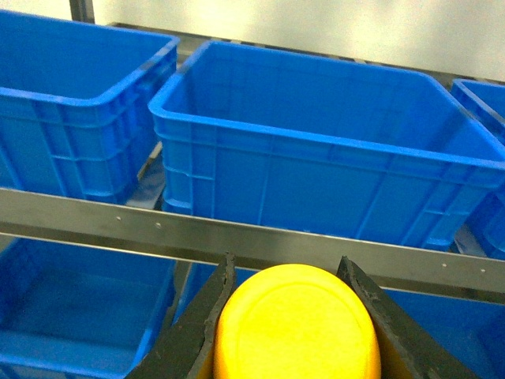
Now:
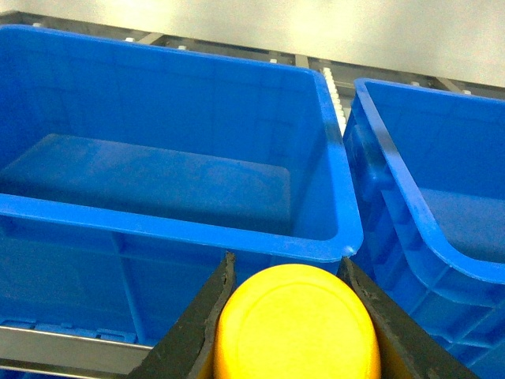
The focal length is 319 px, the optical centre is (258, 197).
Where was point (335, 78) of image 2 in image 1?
hidden
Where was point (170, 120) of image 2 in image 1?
[309, 109]
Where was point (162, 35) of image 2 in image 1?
[240, 42]
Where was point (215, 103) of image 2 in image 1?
[346, 96]
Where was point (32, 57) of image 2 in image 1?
[219, 63]
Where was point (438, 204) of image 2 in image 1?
out of view
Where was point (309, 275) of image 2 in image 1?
on the gripper
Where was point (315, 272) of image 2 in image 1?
on the gripper
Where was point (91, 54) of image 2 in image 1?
[264, 61]
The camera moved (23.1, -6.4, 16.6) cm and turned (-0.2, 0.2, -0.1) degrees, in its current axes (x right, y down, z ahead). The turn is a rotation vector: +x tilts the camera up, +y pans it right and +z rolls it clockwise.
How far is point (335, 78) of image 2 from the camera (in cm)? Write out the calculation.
Match in image 1: hidden, so can't triangulate
Depth ≈ 98.4 cm
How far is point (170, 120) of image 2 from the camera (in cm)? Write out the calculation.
Match in image 1: (309, 109)
Lens distortion: small
Corrected for the turn = (309, 109) rotated by (0.2, -0.2, 0.1) degrees = (308, 108)
Disparity in x = 308 - 170 = 138 px
Pixels from centre = 308 - 258 = 50 px
Depth = (focal length × move right - pixels from centre × move ahead) / disparity = (319 × 23.1 - 50 × 16.6) / 138 = (7368.9 - 830) / 138 = 6538.9 / 138 = 47.4 cm
